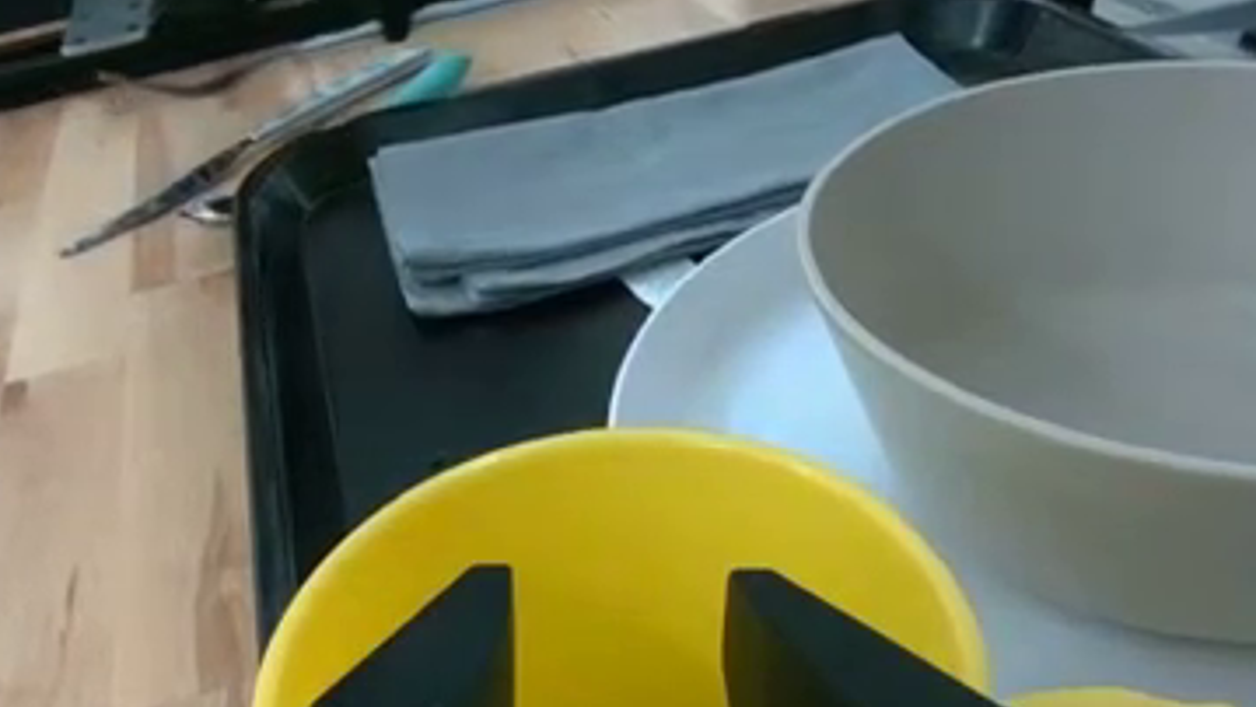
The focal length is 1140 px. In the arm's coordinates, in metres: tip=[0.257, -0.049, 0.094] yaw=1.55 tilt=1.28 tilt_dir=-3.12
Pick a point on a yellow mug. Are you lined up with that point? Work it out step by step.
Yellow mug: pixel (628, 512)
Spot straight below the gripper: below the picture
Offset right in the picture ≈ 0.002 m
Offset up in the picture ≈ 0.062 m
Picture right, in the arm's axes = (cos(yaw), sin(yaw)) = (cos(1.55), sin(1.55)) = (0.021, 1.000)
Picture up, in the arm's axes = (-sin(yaw), cos(yaw)) = (-1.000, 0.021)
Move = offset right * picture right + offset up * picture up = 0.002 * (0.021, 1.000) + 0.062 * (-1.000, 0.021) = (-0.062, 0.003) m
Target = tip + move = (0.257, -0.049) + (-0.062, 0.003) = (0.195, -0.046) m
Distance to move = sqrt((-0.062)^2 + 0.003^2) = 0.062 m
Lined up (within 0.02 m)? 0.062 >= 0.02, so no
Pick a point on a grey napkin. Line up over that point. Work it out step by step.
Grey napkin: pixel (533, 208)
Spot straight below the gripper: below the picture
Offset right in the picture ≈ -0.020 m
Offset up in the picture ≈ 0.307 m
Picture right, in the arm's axes = (cos(yaw), sin(yaw)) = (cos(1.55), sin(1.55)) = (0.021, 1.000)
Picture up, in the arm's axes = (-sin(yaw), cos(yaw)) = (-1.000, 0.021)
Move = offset right * picture right + offset up * picture up = -0.020 * (0.021, 1.000) + 0.307 * (-1.000, 0.021) = (-0.307, -0.014) m
Target = tip + move = (0.257, -0.049) + (-0.307, -0.014) = (-0.050, -0.063) m
Distance to move = sqrt((-0.307)^2 + (-0.014)^2) = 0.307 m
Already lined up (within 0.02 m)? 0.307 >= 0.02, so no
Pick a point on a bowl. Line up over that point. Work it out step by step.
Bowl: pixel (1219, 288)
Spot straight below the gripper: below the picture
Offset right in the picture ≈ 0.162 m
Offset up in the picture ≈ 0.181 m
Picture right, in the arm's axes = (cos(yaw), sin(yaw)) = (cos(1.55), sin(1.55)) = (0.021, 1.000)
Picture up, in the arm's axes = (-sin(yaw), cos(yaw)) = (-1.000, 0.021)
Move = offset right * picture right + offset up * picture up = 0.162 * (0.021, 1.000) + 0.181 * (-1.000, 0.021) = (-0.178, 0.166) m
Target = tip + move = (0.257, -0.049) + (-0.178, 0.166) = (0.079, 0.117) m
Distance to move = sqrt((-0.178)^2 + 0.166^2) = 0.243 m
Already lined up (within 0.02 m)? 0.243 >= 0.02, so no
